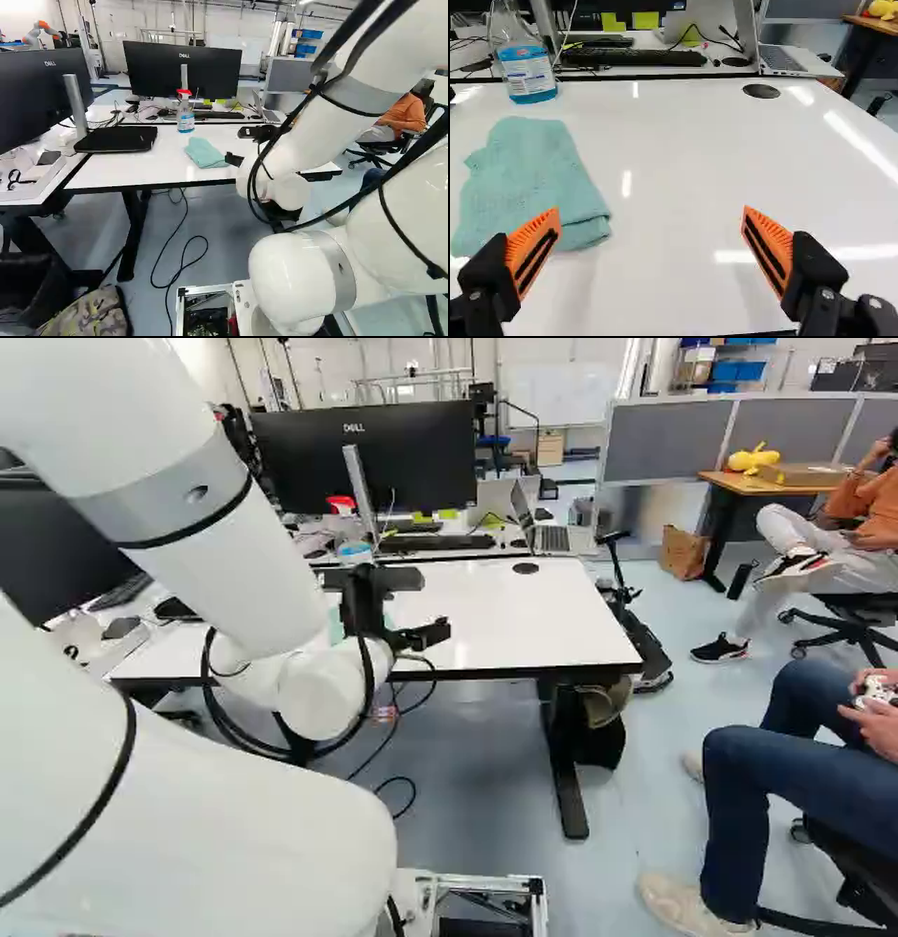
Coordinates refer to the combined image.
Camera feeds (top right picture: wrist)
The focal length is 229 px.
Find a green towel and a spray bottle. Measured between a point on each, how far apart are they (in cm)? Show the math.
Green towel: pixel (524, 179), depth ~ 30.2 cm
Spray bottle: pixel (520, 34), depth ~ 40.9 cm
Difference in the image plane ~ 26.2 cm
Depth difference = 40.9 - 30.2 = 10.7 cm
Distance = sqrt(difference in the image plane**2 + depth difference**2) = sqrt(26.2**2 + 10.7**2) = 28.3 cm
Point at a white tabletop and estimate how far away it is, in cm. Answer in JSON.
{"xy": [735, 165], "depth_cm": 35.8}
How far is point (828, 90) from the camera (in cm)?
58.6
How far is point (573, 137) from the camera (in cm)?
41.7
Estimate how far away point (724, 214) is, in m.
0.279
